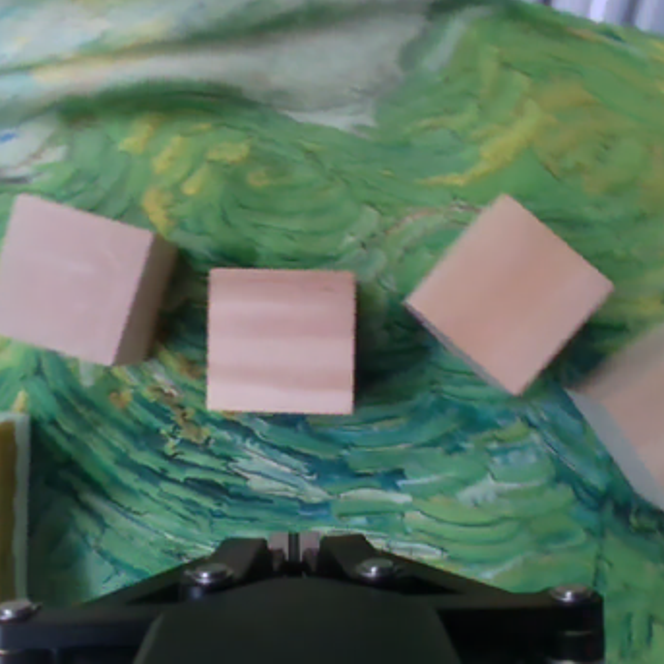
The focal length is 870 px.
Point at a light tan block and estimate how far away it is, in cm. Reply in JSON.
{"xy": [279, 308], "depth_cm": 35.9}
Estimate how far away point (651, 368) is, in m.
0.355
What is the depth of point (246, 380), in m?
0.359
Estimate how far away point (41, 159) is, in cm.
42.1
